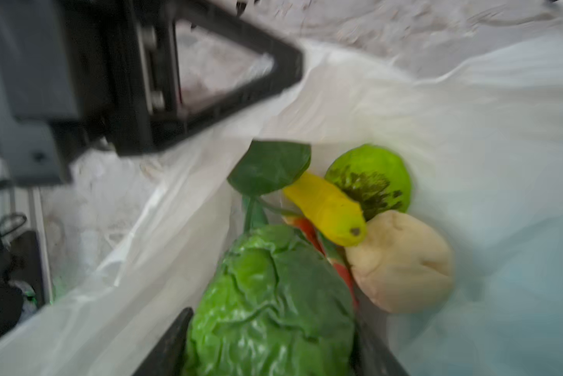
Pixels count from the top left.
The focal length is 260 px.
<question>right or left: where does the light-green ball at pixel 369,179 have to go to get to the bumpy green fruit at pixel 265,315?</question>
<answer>Left.</answer>
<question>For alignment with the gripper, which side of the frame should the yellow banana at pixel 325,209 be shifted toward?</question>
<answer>Left.</answer>
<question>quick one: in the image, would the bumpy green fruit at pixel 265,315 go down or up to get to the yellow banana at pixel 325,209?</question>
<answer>Up.</answer>
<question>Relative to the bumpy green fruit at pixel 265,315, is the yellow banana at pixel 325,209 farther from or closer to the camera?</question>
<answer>Farther.</answer>
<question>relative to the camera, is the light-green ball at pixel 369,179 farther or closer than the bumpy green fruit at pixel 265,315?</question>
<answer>Farther.</answer>
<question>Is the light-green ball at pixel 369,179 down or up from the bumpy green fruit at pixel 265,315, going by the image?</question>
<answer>Up.</answer>
